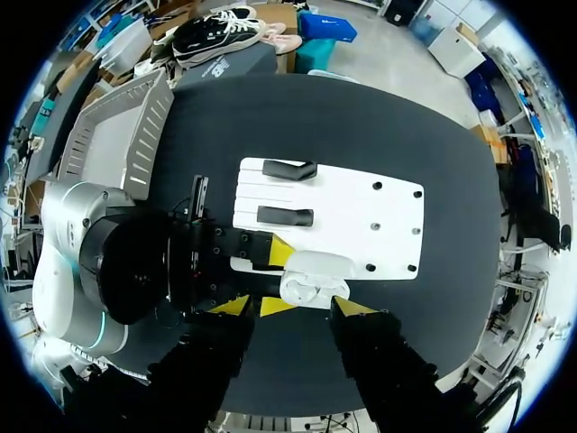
Is it the spot at [385, 242] or the case at [315, 277] that's closer to the camera?
The case at [315, 277].
Where along the depth axis is the spot at [370, 119], counting from the camera (centimeters)?
27.1 cm.
How far back from the lens is the spot at [233, 214] (centimeters)?
26.1 cm.
What is the depth value of the spot at [151, 107] (centimeters)?
19.9 cm.
